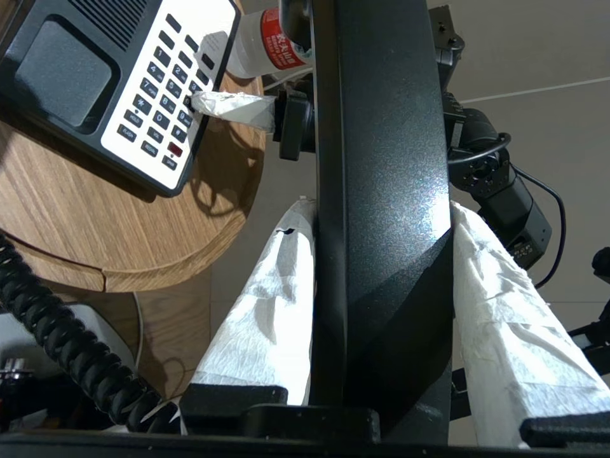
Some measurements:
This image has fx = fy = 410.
pixel column 75, row 99 depth: 30.1cm
pixel column 216, row 110 camera distance: 36.2cm
real distance pixel column 424, row 261 to pixel column 75, row 99: 29.3cm
